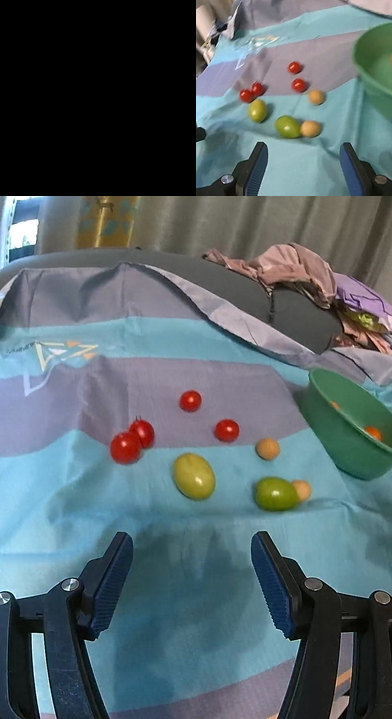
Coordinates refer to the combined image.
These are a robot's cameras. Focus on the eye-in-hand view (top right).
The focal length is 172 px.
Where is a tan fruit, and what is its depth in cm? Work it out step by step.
Position in the image: (310, 129)
Edge pixels: (300, 129), (321, 129)
Size in the image = 321 - 300 = 21 px
Physical size ≈ 3.0 cm
Depth = focal length * physical size / size in the image = 172 * 3.0 / 21 = 24.6 cm
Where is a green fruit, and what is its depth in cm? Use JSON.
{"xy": [287, 127], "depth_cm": 24.6}
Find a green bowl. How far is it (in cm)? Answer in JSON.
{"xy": [385, 99], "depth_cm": 17.5}
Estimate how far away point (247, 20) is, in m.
0.682
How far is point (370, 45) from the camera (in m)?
0.265
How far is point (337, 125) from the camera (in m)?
0.221
